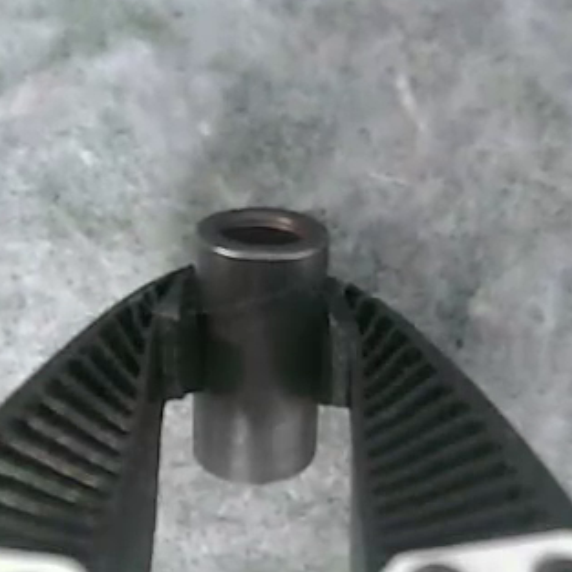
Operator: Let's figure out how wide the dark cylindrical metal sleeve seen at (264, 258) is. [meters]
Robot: 0.016 m.
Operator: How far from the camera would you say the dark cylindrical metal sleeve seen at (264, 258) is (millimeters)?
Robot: 106 mm.
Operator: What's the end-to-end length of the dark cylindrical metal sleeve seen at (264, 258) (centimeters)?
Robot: 3.8 cm.
